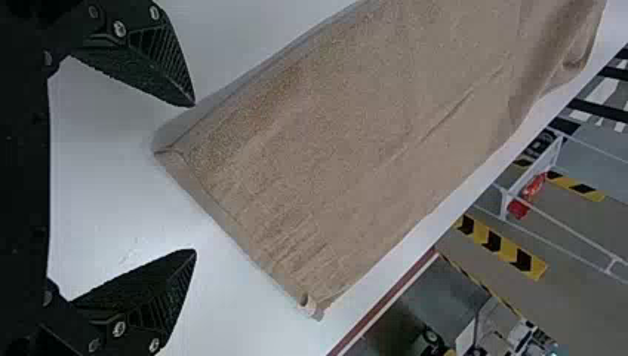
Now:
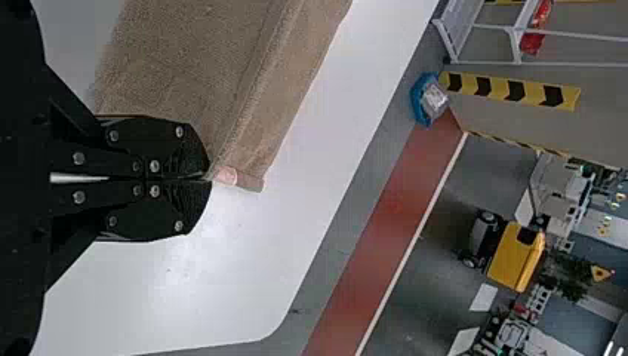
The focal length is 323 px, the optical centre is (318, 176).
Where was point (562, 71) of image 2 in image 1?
[536, 243]
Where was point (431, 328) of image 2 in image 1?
out of view
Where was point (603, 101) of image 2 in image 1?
[563, 285]
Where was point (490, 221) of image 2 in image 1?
[432, 342]
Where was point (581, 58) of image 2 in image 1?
[554, 238]
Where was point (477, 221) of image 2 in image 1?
[420, 337]
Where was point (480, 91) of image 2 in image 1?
[463, 228]
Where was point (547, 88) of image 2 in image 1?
[520, 252]
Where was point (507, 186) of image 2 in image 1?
[457, 309]
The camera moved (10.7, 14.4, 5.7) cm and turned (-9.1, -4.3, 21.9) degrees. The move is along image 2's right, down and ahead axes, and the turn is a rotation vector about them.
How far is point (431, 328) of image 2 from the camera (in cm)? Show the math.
Match in image 1: out of view, so can't triangulate
Depth ≈ 436.9 cm
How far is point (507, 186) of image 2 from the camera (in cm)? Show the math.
Match in image 1: (457, 309)
Lens distortion: small
With the camera's turn undone = (457, 309) rotated by (9.1, 4.3, -21.9) degrees = (511, 193)
Shift in y = 193 − 186 = 7 px, too small to triangulate
Depth ≈ 478.2 cm
